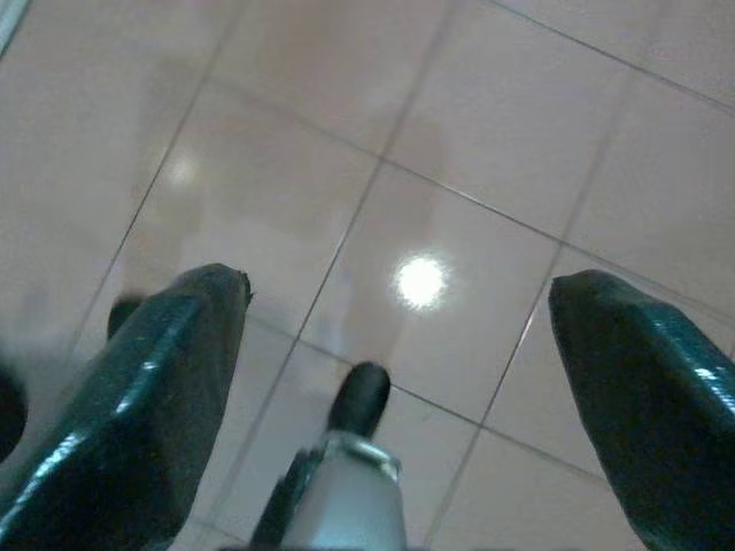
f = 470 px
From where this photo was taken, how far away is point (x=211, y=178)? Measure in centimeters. The camera is 62.7 centimeters from point (x=211, y=178).
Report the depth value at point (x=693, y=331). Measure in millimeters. Around 67 millimeters.
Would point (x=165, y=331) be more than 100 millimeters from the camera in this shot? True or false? false
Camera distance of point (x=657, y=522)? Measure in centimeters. About 6.8 centimeters from the camera.
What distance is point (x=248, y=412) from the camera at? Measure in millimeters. Around 615 millimeters.
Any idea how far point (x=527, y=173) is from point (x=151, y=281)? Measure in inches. That's roughly 20.9 inches.
